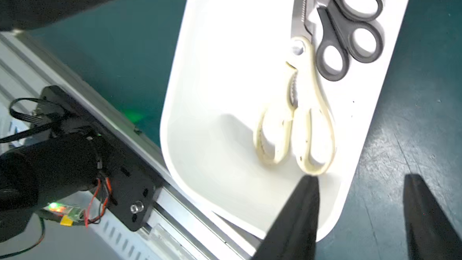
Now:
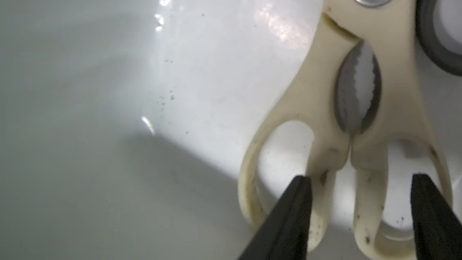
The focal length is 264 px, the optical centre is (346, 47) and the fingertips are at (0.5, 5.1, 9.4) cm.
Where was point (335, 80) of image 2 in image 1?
[289, 85]
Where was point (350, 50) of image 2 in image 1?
[294, 73]
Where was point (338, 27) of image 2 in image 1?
[289, 64]
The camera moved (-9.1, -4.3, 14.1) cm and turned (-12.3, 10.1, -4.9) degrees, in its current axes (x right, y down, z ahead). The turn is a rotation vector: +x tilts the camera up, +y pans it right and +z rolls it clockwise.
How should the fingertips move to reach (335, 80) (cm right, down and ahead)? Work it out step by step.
Same point in image 1: (289, 85)
Lens distortion: small
Corrected for the turn = (289, 85) rotated by (12.3, -10.1, 4.9) degrees = (237, 21)
Shift in x = 237 - 335 = -98 px
Pixels from centre = 237 - 346 = -109 px
Depth = (focal length · move right - pixels from centre · move ahead) / shift = (264 · (-9.1) - (-109) · 14.1) / (-98) = (-2402.4 - (-1536.9)) / (-98) = -865.5 / (-98) = 8.8 cm
Right of the camera = (x - centre x) · depth / focal length = (335 - 346) · 8.8 / 264 = -0.4 cm
Down from the camera = (y - centre y) · depth / focal length = (80 - 47) · 8.8 / 264 = 1.1 cm
Offset = (right, down, depth) - fingertips = (-0.4, 1.1, 8.8) - (0.5, 5.1, 9.4) = (-0.9, -4.0, -0.6) cm
Between the fingers? no
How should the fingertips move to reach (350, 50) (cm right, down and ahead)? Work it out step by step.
Same point in image 1: (294, 73)
Lens distortion: small
Corrected for the turn = (294, 73) rotated by (12.3, -10.1, 4.9) degrees = (243, 9)
Shift in x = 243 - 350 = -107 px
Pixels from centre = 243 - 346 = -103 px
Depth = (focal length · move right - pixels from centre · move ahead) / shift = (264 · (-9.1) - (-103) · 14.1) / (-107) = (-2402.4 - (-1452.3)) / (-107) = -950.1 / (-107) = 8.9 cm
Right of the camera = (x - centre x) · depth / focal length = (350 - 346) · 8.9 / 264 = 0.1 cm
Down from the camera = (y - centre y) · depth / focal length = (50 - 47) · 8.9 / 264 = 0.1 cm
Offset = (right, down, depth) - fingertips = (0.1, 0.1, 8.9) - (0.5, 5.1, 9.4) = (-0.4, -5.0, -0.5) cm
Between the fingers? no
